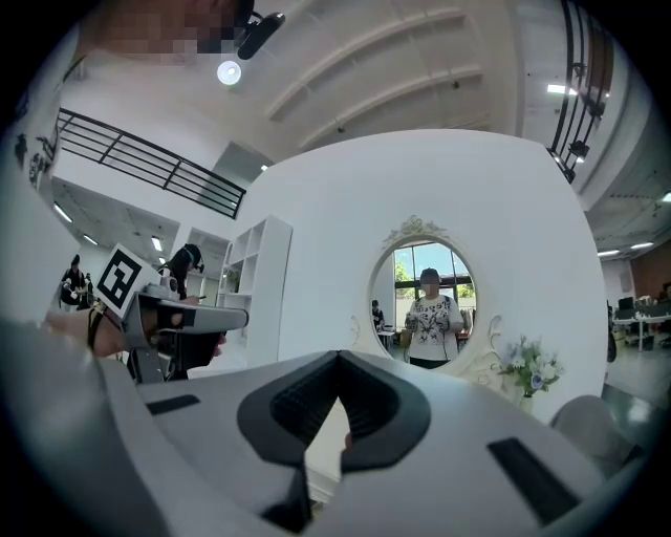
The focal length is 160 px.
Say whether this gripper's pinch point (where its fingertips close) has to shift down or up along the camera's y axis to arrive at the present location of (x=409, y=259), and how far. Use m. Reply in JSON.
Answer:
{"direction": "up", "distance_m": 0.109}

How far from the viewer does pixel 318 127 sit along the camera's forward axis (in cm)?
377.9

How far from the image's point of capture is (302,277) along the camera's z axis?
1.083 metres

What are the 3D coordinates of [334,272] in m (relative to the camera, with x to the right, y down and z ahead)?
(-0.020, 0.003, 0.913)

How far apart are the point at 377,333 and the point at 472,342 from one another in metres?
0.393

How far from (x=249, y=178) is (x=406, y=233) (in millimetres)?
4558

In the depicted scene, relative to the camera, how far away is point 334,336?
2.636ft

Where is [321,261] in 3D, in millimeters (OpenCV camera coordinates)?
(-109, -63, 1002)

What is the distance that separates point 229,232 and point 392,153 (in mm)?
3082

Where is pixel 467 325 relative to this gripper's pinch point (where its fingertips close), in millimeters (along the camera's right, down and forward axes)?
(497, 153, 383)

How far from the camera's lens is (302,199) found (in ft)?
4.529

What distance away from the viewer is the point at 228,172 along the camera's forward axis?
309.4cm

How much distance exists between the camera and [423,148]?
0.770 m

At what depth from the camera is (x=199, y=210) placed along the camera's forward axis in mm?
2252

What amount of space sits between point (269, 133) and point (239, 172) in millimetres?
1574

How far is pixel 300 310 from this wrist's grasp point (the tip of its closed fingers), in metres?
0.963

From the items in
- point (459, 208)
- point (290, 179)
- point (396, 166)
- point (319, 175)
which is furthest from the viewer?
point (290, 179)

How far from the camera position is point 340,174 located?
1154 mm

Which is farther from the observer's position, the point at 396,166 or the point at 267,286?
the point at 267,286

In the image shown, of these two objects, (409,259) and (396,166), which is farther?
(396,166)

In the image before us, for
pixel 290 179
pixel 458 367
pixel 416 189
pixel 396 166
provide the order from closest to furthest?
pixel 458 367 → pixel 416 189 → pixel 396 166 → pixel 290 179

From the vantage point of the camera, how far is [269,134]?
3.566m

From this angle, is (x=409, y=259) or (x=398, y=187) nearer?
(x=409, y=259)

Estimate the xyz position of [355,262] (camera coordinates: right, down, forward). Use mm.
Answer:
(93, -47, 839)

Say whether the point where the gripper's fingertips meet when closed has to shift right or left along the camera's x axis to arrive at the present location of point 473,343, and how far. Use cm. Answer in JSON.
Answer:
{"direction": "right", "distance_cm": 49.5}

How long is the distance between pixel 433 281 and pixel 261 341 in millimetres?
1131

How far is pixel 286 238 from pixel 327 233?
45.8cm
